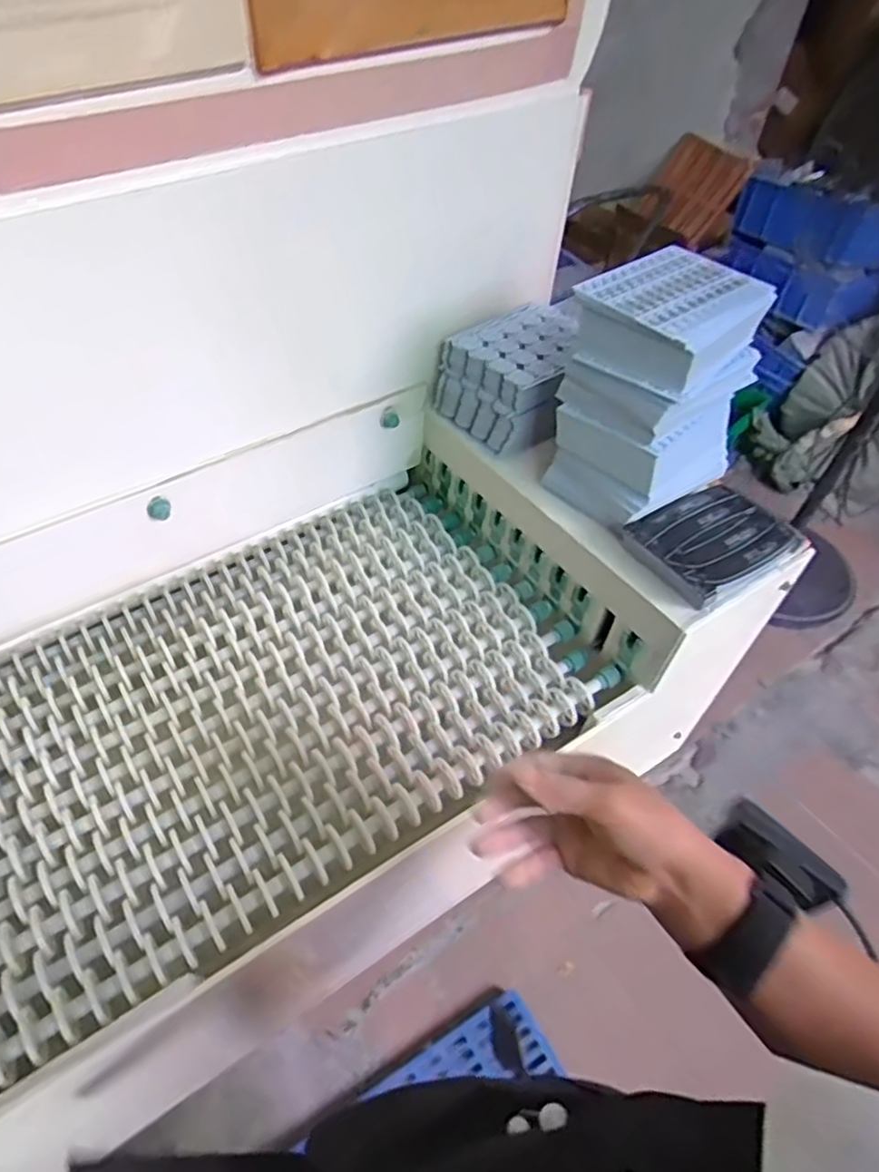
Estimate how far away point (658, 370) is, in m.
0.604
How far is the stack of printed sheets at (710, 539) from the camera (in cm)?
65.5
